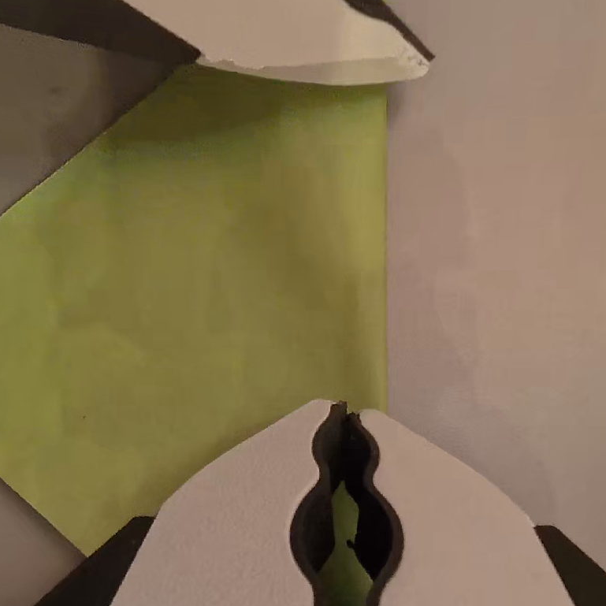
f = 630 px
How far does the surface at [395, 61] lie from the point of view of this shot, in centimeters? Roughly 15.1 centimeters
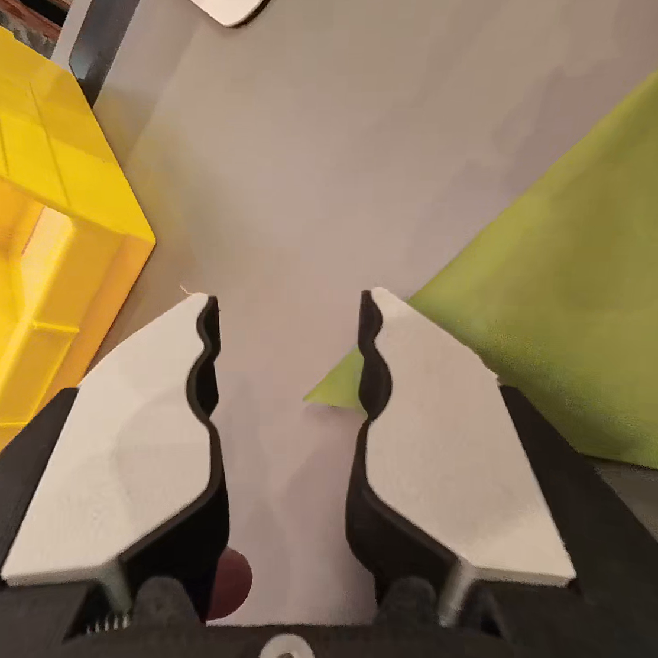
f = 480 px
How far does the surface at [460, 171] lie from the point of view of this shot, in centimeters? Roughly 14.2 centimeters
